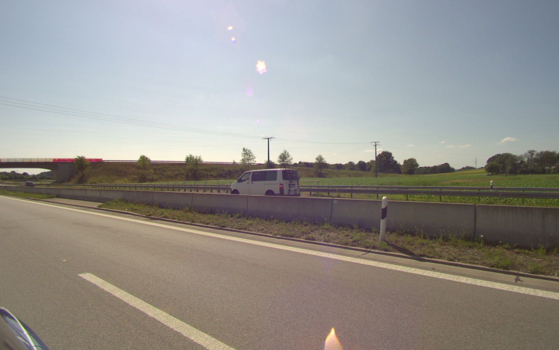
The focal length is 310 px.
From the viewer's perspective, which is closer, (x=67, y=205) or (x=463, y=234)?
(x=463, y=234)

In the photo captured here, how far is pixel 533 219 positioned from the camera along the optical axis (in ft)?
19.9

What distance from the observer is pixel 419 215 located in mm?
7397

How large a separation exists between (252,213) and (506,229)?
712 centimetres

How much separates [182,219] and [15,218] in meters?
7.28

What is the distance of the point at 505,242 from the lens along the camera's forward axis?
20.3 feet

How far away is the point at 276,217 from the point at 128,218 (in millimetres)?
6635

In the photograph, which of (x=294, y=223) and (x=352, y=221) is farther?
(x=294, y=223)

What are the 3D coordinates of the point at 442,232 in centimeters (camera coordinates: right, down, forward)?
(361, 123, 698)

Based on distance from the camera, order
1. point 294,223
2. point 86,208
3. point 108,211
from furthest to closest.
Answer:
point 86,208
point 108,211
point 294,223

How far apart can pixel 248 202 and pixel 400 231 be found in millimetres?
5479

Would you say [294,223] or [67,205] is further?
[67,205]

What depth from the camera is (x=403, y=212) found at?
25.5 ft

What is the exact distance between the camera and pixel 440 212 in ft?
23.4

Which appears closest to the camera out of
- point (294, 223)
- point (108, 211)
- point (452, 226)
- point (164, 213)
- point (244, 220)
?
point (452, 226)

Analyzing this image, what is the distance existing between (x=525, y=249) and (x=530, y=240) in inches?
13.8

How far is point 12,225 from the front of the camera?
34.1 ft

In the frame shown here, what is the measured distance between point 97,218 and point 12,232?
3.33 meters

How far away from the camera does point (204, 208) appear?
12681 millimetres

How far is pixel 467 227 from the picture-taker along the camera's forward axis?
675 centimetres

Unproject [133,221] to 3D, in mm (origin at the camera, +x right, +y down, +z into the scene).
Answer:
(-5468, 1682, 11565)

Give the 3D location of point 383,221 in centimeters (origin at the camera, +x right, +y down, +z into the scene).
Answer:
(229, 99, 693)

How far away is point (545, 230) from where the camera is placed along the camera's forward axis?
19.5ft
